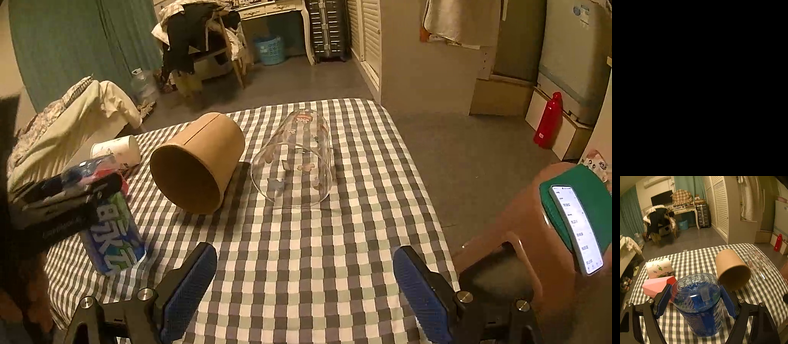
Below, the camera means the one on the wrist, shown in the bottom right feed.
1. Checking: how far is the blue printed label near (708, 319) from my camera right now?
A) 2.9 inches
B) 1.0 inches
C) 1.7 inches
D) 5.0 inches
A) 2.9 inches
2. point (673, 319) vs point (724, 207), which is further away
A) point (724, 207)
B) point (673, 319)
A) point (724, 207)
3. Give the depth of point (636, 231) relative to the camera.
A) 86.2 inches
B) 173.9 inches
A) 86.2 inches
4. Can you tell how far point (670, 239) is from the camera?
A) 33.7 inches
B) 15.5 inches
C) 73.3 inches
C) 73.3 inches
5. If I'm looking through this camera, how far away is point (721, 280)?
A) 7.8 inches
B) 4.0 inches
A) 7.8 inches
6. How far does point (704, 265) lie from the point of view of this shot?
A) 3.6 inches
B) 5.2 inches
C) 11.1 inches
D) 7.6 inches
C) 11.1 inches
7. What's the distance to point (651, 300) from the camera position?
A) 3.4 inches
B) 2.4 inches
B) 2.4 inches
